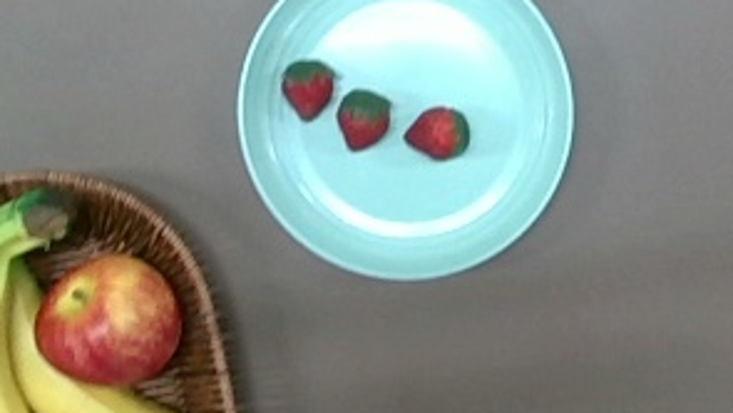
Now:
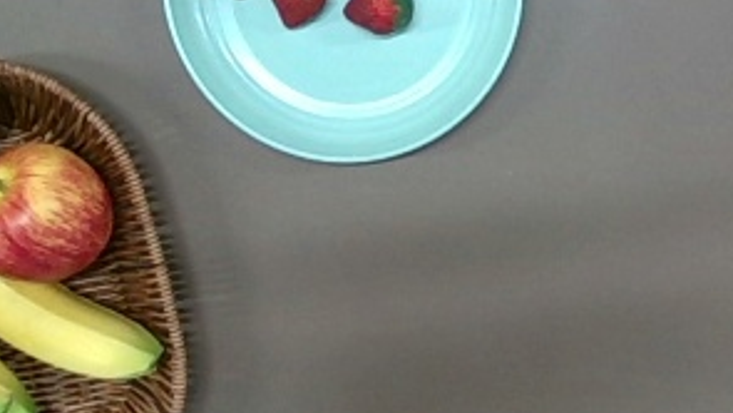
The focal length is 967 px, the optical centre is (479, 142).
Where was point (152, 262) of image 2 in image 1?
[216, 369]
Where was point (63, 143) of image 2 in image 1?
[135, 253]
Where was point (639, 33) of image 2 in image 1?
[680, 162]
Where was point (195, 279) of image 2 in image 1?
[254, 385]
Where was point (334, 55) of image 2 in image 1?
[394, 178]
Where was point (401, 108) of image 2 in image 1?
[455, 228]
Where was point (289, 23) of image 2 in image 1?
[353, 147]
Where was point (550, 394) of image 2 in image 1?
out of view
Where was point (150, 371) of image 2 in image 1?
out of view
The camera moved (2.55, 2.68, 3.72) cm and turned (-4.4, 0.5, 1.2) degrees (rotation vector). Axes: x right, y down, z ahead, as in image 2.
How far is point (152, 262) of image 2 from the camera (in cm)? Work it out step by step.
Same point in image 1: (216, 369)
Lens distortion: small
Corrected for the turn = (216, 369) rotated by (4.4, -0.5, -1.2) degrees = (215, 298)
Shift in x = 215 − 152 = 63 px
Pixels from centre = 215 − 479 = -264 px
Depth = (focal length × move right − pixels from centre × move ahead) / shift = (967 × 2.55 − (-264) × 3.72) / 63 = (2465.85 − (-982.08)) / 63 = 3447.93 / 63 = 54.7 cm
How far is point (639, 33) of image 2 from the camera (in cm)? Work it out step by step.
Same point in image 1: (680, 162)
Lens distortion: small
Corrected for the turn = (680, 162) rotated by (4.4, -0.5, -1.2) degrees = (671, 84)
Shift in y = 84 − 33 = 51 px
Pixels from centre = 84 − 142 = -58 px
Depth = (focal length × move down − pixels from centre × move ahead) / shift = (967 × 2.68 − (-58) × 3.72) / 51 = (2591.56 − (-215.76)) / 51 = 2807.32 / 51 = 55.0 cm
